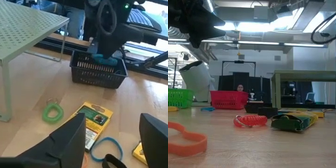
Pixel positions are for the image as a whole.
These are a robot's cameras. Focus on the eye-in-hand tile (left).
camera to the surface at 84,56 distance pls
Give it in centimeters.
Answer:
56.6 cm, roughly.
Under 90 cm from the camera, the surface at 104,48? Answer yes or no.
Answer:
Yes.
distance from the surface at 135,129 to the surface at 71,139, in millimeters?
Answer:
About 351 mm, straight-line.
